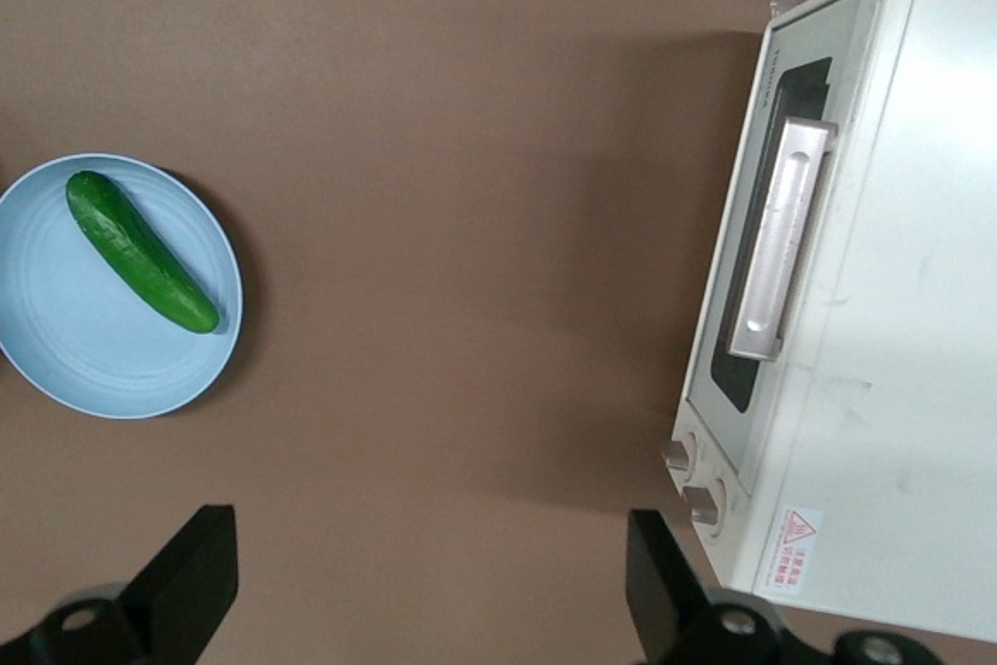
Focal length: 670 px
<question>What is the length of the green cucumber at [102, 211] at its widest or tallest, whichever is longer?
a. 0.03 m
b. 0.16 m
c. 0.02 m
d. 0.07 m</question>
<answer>b. 0.16 m</answer>
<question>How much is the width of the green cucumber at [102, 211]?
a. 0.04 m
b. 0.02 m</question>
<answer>a. 0.04 m</answer>
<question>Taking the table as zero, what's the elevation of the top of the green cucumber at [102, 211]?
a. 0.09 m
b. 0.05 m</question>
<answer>b. 0.05 m</answer>
